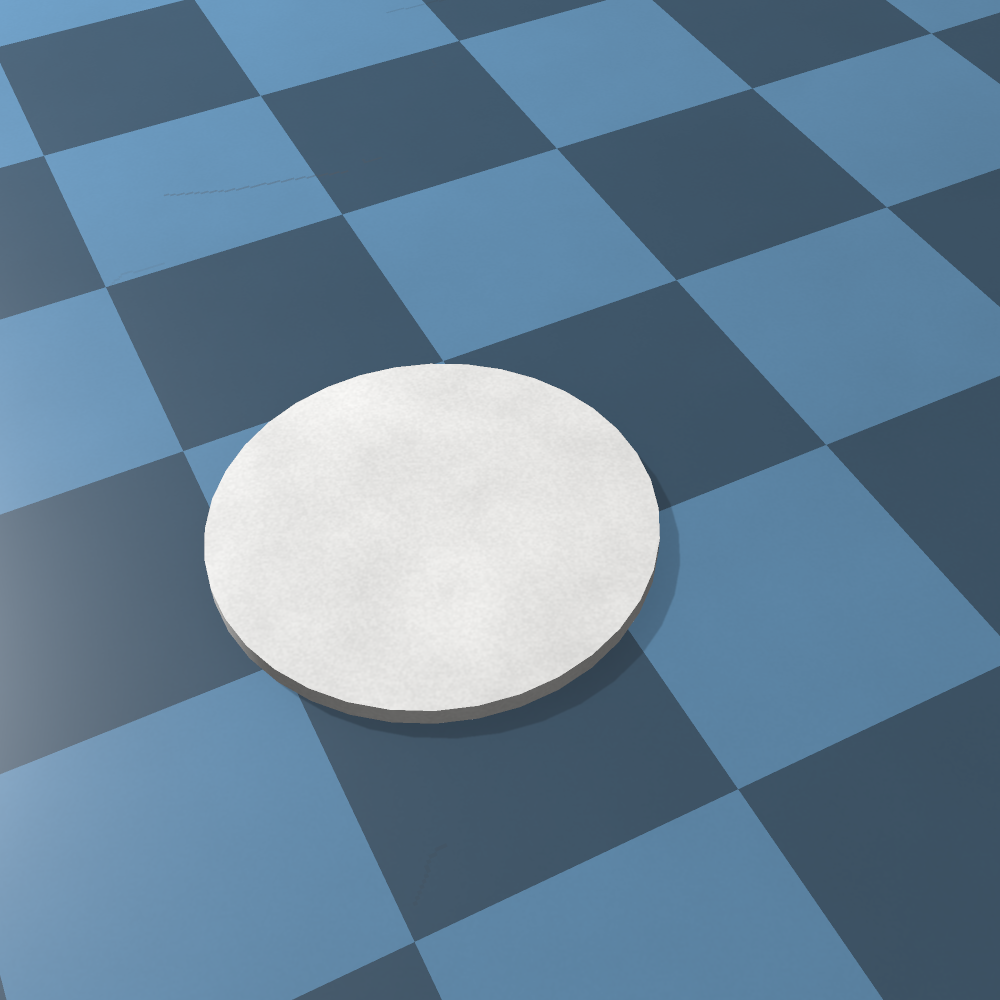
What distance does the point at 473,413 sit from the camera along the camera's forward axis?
28.6 cm

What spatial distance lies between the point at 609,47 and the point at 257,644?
218mm

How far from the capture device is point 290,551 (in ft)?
0.863

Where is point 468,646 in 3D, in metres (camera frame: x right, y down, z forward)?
(-0.006, 0.026, 0.247)

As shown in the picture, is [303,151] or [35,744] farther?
[303,151]

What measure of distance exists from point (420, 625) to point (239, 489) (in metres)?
0.050

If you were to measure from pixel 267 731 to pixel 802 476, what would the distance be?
11.7cm

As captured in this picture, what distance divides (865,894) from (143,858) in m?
0.116

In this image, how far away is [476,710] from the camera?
0.788 ft

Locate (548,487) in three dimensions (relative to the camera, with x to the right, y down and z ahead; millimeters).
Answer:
(10, -2, 272)

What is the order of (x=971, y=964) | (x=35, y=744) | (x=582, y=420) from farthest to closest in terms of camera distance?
(x=582, y=420) → (x=35, y=744) → (x=971, y=964)

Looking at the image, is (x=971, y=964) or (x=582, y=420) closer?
(x=971, y=964)

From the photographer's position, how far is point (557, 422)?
0.284m

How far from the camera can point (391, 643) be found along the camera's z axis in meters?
0.248

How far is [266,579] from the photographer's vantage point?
0.848 ft

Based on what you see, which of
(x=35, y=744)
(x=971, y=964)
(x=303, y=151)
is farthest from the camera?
(x=303, y=151)

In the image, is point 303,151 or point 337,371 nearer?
point 337,371

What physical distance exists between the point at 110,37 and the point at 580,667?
0.833ft

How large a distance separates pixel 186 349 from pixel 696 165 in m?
0.136

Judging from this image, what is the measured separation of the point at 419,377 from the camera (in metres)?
0.294

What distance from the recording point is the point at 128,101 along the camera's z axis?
37.4 cm

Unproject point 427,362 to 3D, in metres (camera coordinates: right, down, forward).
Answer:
(-0.016, -0.030, 0.303)

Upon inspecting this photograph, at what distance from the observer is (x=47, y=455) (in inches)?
11.29
